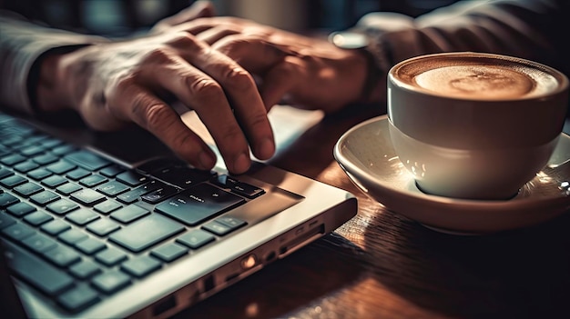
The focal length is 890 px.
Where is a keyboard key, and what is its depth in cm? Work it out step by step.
Location: (198, 204)
Edge pixels: (157, 211), (242, 198)
Size in pixels = √((242 - 157)² + (211 - 198)²) = 86 px
Physical size ≈ 4.4 cm
Distance from the camera = focal length · physical size / size in pixels = 890 · 4.4 / 86 = 45.5 cm
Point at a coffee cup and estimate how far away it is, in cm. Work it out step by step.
Location: (474, 121)
Edge pixels: (389, 124), (564, 121)
Size in pixels = √((564 - 389)² + (124 - 121)²) = 175 px
Physical size ≈ 8.5 cm
Distance from the camera = focal length · physical size / size in pixels = 890 · 8.5 / 175 = 43.2 cm
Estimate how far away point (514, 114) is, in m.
0.41
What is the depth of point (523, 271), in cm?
42.2
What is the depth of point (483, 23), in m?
0.67
